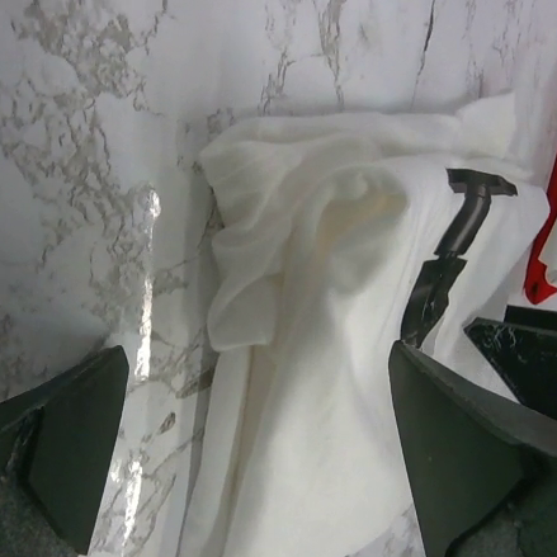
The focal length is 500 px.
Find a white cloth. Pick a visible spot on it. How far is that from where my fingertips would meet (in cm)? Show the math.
Where the fingertips would meet: at (255, 358), depth: about 14.9 cm
White cloth: at (336, 204), depth: about 16.7 cm
Forward = object depth - fingertip depth = 16.7 - 14.9 = 1.8 cm
Right of the fingertips: about 2.7 cm
Down from the fingertips: about -4.9 cm
Total distance = sqrt(forward^2 + right^2 + down^2) = sqrt(1.8^2 + 2.7^2 + (-4.9)^2) = 5.9 cm
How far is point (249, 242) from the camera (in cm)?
16.8
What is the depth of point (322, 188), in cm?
16.7
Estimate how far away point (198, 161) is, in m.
0.155
